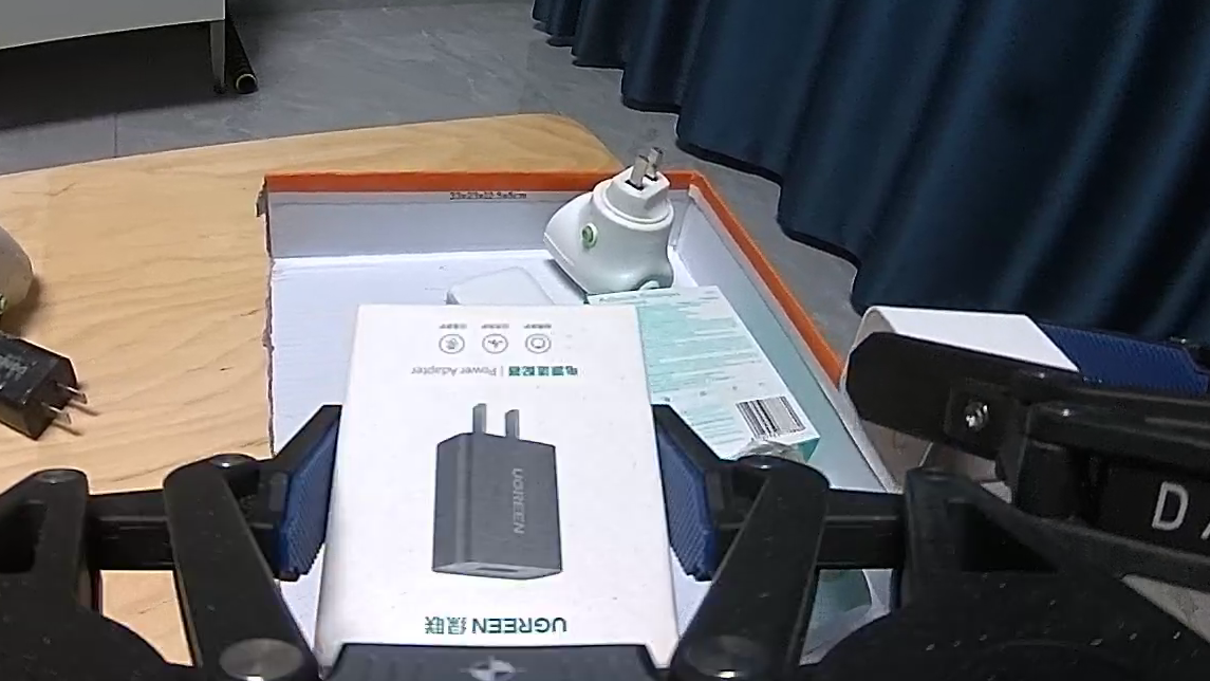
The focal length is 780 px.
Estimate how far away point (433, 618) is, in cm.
9.4
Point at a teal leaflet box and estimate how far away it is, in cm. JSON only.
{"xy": [712, 356], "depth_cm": 31.7}
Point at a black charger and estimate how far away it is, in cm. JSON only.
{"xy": [15, 380], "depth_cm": 25.6}
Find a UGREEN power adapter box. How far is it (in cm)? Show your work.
Position in the image: (501, 474)
Opposite edges: (333, 483), (659, 484)
Span in pixels = sqrt((659 - 333)**2 + (484 - 483)**2) = 326 px
Actual span ~ 4.9 cm
Distance = focal length * actual span / span in pixels = 780 * 4.9 / 326 = 11.7 cm
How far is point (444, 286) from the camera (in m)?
0.374
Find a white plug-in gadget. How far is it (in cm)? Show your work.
Position in the image: (612, 234)
Opposite edges: (545, 234), (675, 218)
Span in pixels = sqrt((675 - 545)**2 + (234 - 218)**2) = 131 px
Actual span ~ 6.5 cm
Distance = focal length * actual span / span in pixels = 780 * 6.5 / 131 = 38.7 cm
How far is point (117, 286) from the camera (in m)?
0.338
